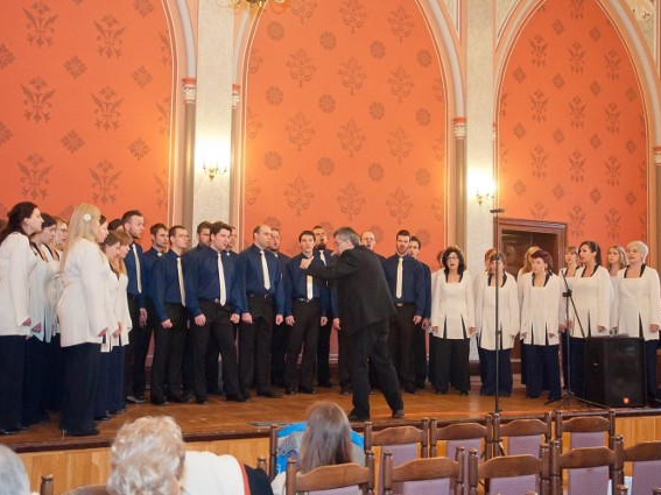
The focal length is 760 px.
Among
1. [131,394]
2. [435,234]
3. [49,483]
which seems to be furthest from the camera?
[435,234]

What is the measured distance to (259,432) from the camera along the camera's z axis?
5.12 metres

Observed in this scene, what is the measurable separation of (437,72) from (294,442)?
759 centimetres

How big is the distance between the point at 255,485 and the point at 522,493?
145 cm

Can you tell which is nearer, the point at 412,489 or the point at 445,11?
the point at 412,489

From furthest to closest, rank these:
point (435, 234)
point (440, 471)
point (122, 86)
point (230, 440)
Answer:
point (435, 234) > point (122, 86) > point (230, 440) > point (440, 471)

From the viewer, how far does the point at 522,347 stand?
8.68 metres

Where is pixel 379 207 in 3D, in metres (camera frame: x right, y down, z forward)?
(0.63, -0.51, 9.79)

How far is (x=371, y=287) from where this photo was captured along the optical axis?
20.3 ft

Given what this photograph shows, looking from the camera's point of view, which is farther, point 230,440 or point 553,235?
point 553,235

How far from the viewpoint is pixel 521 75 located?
35.5ft

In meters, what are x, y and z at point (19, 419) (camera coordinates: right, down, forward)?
(-2.12, 1.17, 5.17)

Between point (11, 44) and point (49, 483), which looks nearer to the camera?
point (49, 483)

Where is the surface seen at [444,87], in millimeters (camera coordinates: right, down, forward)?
(1543, -2157, 10341)

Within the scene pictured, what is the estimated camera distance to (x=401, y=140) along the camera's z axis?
10.0 meters

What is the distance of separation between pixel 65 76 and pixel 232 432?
4746 mm

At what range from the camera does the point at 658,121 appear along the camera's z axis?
38.8 feet

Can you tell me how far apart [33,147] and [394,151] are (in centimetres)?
444

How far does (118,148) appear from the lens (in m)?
8.27

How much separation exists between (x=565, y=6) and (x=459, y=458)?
946cm

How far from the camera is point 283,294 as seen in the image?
26.1ft

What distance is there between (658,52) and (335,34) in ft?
17.9

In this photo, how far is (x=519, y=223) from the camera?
35.1ft
